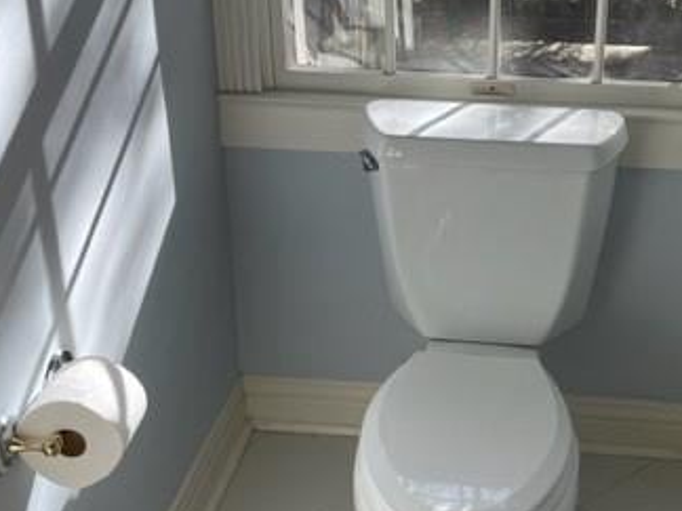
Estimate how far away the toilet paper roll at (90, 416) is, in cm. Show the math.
Endpoints: (119, 363), (47, 481)
True size ≈ 17.6 cm
Apparent size = √((119 - 47)² + (481 - 363)²) = 138 px
Focal length ≈ 1020 px
Distance = focal length × true size / apparent size = 1020 × 17.6 / 138 = 130.1 cm
